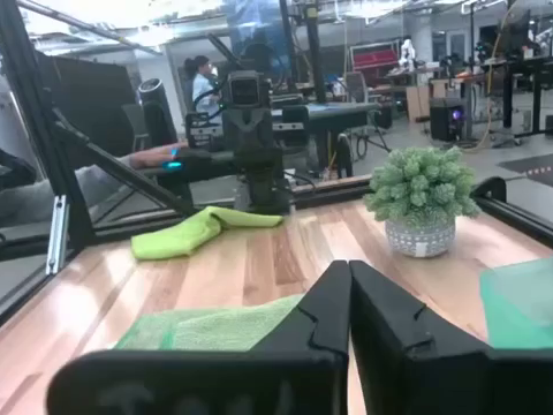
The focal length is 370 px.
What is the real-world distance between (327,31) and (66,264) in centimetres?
416.9

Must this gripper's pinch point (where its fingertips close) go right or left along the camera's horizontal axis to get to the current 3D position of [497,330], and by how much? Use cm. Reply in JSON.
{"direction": "right", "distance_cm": 16.3}

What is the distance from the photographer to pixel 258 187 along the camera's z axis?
73.2 centimetres

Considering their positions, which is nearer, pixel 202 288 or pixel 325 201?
pixel 202 288

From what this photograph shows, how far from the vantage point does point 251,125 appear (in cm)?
58.0

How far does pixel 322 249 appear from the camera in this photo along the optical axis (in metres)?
0.552

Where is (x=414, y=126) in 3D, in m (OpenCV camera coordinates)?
(1.661, -0.978, 4.359)

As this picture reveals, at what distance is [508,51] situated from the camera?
3.576m

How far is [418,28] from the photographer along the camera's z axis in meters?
4.051

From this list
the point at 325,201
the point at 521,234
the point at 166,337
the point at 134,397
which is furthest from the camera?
the point at 325,201

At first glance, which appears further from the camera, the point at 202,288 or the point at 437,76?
the point at 437,76

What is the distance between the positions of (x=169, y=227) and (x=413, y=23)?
426.5cm

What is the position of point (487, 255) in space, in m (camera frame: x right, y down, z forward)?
(0.269, 0.061, 0.451)

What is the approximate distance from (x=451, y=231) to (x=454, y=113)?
4175 millimetres

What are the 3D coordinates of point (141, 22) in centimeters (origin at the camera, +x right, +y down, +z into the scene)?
(-137.7, -189.8, 395.8)

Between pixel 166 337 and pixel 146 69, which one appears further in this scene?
pixel 146 69

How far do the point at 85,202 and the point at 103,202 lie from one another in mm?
59

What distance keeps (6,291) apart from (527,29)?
14.479ft

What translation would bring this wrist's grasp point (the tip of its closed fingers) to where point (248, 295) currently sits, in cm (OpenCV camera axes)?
(-5.5, 9.1, 36.5)

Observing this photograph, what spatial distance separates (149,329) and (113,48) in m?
4.392

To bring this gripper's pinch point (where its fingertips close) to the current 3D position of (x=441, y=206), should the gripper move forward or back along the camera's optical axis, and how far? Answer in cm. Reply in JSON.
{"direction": "forward", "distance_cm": 33.5}

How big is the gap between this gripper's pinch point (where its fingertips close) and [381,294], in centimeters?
2.9

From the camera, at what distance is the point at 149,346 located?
0.396 metres

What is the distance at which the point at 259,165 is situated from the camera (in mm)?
723

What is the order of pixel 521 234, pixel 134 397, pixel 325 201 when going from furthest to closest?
1. pixel 325 201
2. pixel 521 234
3. pixel 134 397

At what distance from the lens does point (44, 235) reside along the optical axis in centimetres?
81.7

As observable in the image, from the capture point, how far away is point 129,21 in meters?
3.957
